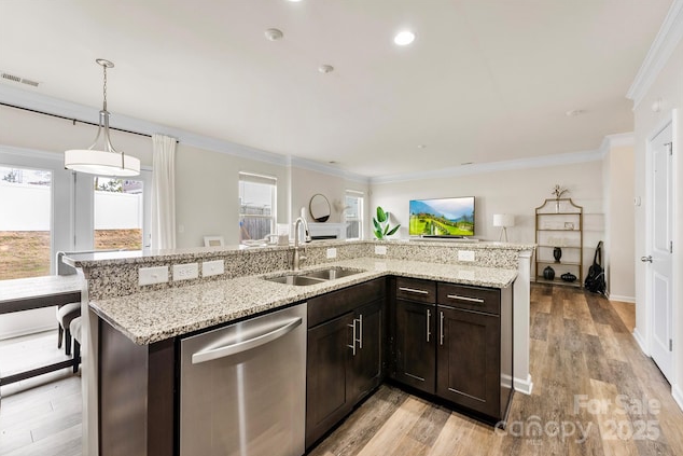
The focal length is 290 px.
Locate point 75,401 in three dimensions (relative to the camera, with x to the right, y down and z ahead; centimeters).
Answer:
(-196, 128, 214)

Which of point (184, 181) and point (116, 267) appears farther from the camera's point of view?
point (184, 181)

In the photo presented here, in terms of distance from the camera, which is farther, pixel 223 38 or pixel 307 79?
pixel 307 79

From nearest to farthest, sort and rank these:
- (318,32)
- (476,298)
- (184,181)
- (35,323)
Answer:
(476,298) < (318,32) < (35,323) < (184,181)

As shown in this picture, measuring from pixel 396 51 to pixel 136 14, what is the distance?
1.91 metres

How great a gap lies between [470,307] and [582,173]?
5.87m

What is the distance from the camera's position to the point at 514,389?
226 cm

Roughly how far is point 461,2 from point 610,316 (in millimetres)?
4436

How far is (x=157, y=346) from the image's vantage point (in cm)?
100

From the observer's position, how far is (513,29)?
2.13 m

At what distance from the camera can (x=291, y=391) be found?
147 cm

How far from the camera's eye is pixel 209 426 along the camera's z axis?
1.15 m

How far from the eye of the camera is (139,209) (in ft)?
13.8

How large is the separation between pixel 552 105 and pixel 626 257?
9.91 feet

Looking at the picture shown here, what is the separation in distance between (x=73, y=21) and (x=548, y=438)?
4.18 meters

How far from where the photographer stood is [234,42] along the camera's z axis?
7.50ft

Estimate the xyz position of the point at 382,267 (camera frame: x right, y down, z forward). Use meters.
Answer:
(0.34, 0.33, 2.41)

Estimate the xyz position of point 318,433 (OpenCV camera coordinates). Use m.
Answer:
(-0.13, 1.17, 1.65)

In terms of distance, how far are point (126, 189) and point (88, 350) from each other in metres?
3.48

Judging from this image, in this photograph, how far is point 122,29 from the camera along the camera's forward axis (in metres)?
2.13

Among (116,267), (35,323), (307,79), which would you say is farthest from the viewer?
(35,323)

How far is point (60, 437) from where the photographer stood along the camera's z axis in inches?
70.2

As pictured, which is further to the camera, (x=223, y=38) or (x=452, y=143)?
(x=452, y=143)
